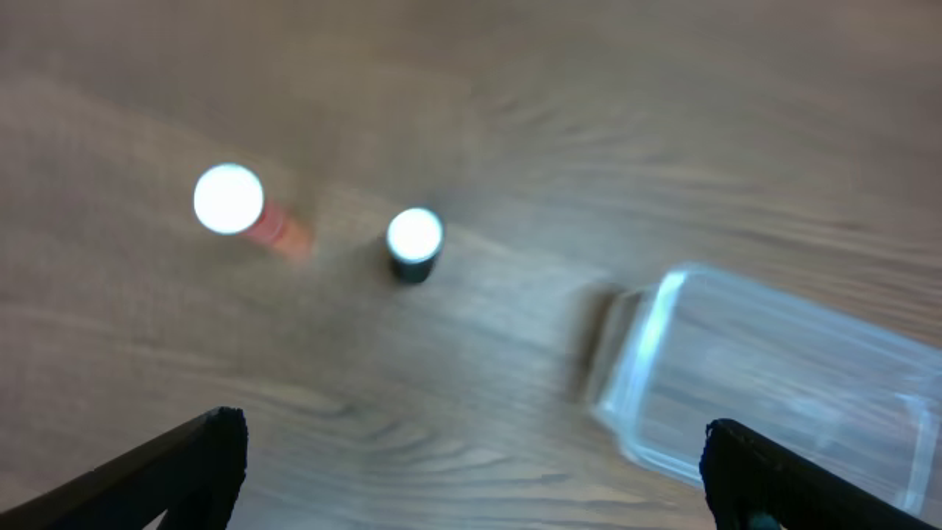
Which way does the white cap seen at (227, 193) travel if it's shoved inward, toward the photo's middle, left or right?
Right
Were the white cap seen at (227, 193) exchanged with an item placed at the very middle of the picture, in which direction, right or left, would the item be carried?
Left
